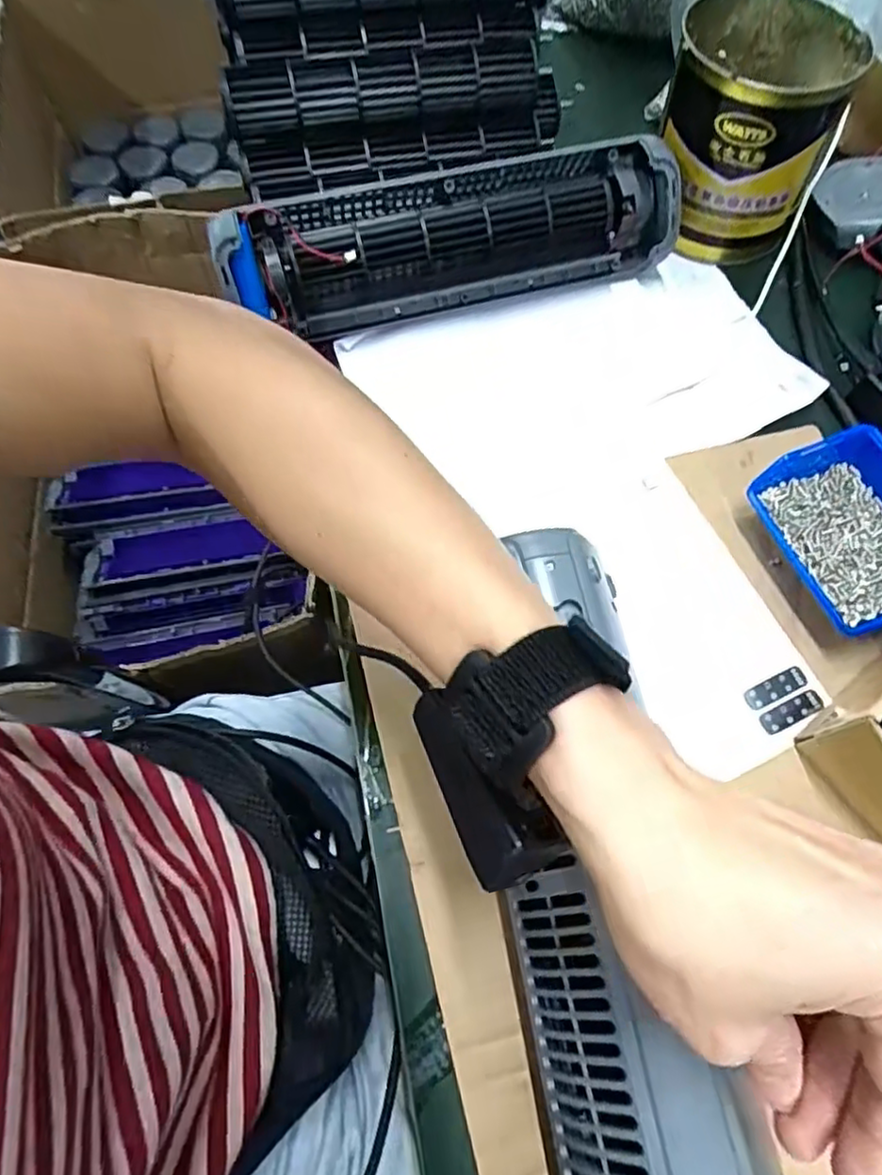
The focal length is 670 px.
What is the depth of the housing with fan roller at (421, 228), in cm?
45.8
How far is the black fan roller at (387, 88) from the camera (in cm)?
47.5
